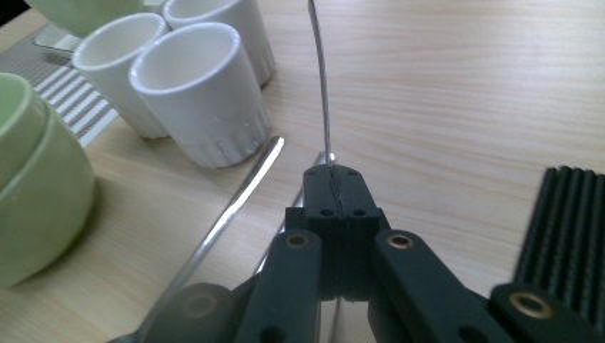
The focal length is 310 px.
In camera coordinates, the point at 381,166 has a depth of 180 mm.
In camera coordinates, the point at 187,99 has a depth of 154 mm.
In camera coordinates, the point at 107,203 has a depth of 210 mm.
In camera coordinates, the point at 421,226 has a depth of 155 mm.
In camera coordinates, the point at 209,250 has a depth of 173 mm.
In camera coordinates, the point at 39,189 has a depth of 152 mm.
